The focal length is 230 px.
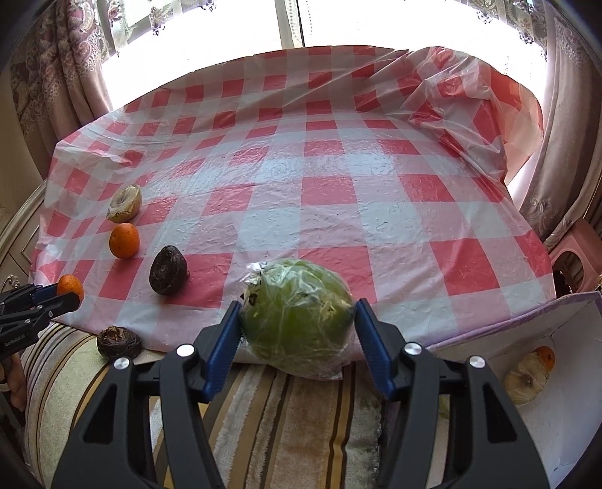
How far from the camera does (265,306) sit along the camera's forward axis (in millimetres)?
100

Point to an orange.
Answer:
(546, 356)

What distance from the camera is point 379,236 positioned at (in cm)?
19.1

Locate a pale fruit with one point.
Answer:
(526, 380)

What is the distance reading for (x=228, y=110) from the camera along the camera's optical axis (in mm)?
481

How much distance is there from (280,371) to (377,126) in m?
0.41

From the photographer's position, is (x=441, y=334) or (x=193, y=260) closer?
(x=441, y=334)

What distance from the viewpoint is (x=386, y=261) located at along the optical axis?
17.3 cm

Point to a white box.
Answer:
(564, 414)

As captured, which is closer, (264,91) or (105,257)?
(105,257)

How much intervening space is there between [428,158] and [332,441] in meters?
0.34

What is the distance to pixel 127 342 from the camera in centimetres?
12.9

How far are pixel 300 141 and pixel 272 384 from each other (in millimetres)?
336

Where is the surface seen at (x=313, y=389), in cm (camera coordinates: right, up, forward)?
(0.9, -9.2, 13.1)

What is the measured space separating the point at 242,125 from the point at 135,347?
0.49 m

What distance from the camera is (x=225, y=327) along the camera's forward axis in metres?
0.09

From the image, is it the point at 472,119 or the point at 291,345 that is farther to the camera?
the point at 472,119

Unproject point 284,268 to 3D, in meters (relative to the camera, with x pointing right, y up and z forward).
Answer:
(-0.007, -0.010, 0.110)

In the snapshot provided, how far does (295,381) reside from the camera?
0.442 ft

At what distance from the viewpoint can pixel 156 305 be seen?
6.73 inches
